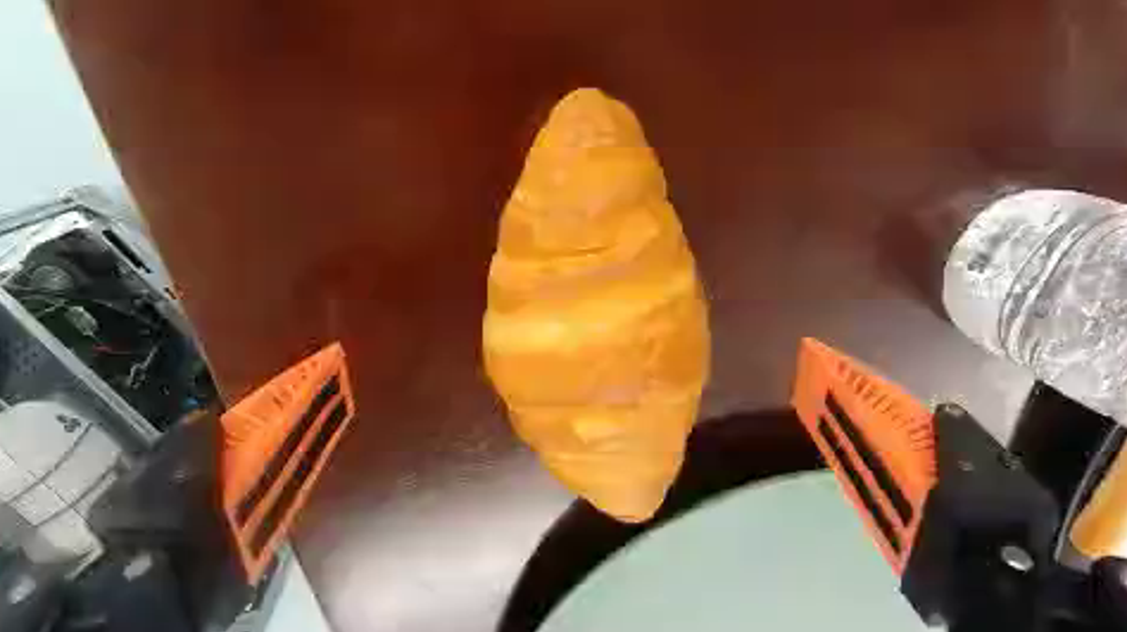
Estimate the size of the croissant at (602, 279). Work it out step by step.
Physical size ~ 12.0 cm
Endpoints: (579, 493), (622, 105)
Size in the image = sqrt((622 - 579)**2 + (493 - 105)**2) = 390 px
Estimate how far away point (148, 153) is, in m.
0.165
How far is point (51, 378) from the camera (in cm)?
61.3
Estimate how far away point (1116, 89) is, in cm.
20.5
